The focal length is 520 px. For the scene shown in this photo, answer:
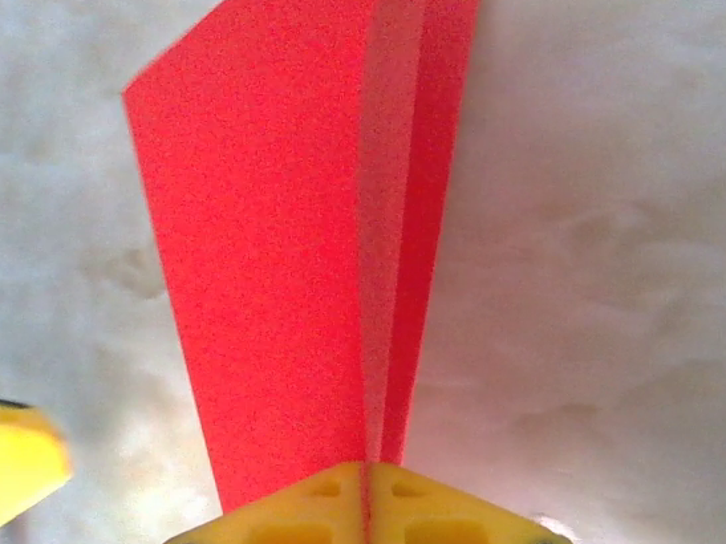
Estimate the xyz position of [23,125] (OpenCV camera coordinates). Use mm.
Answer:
(-171, -74, 263)

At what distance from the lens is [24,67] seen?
0.861 feet

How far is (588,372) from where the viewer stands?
11.2 centimetres

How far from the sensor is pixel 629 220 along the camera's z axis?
0.108 meters

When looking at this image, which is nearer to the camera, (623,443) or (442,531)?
(442,531)

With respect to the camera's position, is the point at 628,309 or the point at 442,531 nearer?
the point at 442,531

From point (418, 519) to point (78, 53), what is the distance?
247 mm

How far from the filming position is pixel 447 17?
12.8cm

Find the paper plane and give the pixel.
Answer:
(282,235)

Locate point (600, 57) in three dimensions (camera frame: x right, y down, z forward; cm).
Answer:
(5.0, -4.5, 11.1)

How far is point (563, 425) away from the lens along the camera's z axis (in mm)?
115

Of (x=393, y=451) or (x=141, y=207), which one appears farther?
(x=141, y=207)

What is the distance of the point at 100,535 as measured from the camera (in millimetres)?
226

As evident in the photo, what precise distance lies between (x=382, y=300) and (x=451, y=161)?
0.128 feet

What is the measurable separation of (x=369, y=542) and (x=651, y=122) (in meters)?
0.095

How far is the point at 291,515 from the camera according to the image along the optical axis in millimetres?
70

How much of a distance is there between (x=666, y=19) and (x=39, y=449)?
213 millimetres

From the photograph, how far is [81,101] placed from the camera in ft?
0.758
